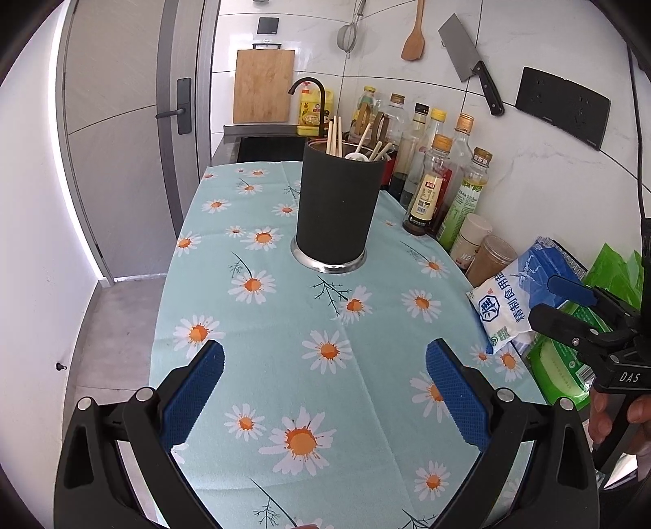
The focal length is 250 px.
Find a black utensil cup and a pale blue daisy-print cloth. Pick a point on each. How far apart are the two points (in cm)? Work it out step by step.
Black utensil cup: pixel (340, 190), depth ≈ 28.5 cm
Pale blue daisy-print cloth: pixel (326, 423), depth ≈ 20.4 cm
Gap across the image ≈ 23.8 cm
Depth gap = 28.5 − 20.4 = 8.1 cm
Straight-line distance = √(gap across the image² + depth gap²) = √(23.8² + 8.1²) = 25.1 cm
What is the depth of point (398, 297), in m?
0.34
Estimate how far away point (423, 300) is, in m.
0.34
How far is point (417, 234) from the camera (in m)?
0.47
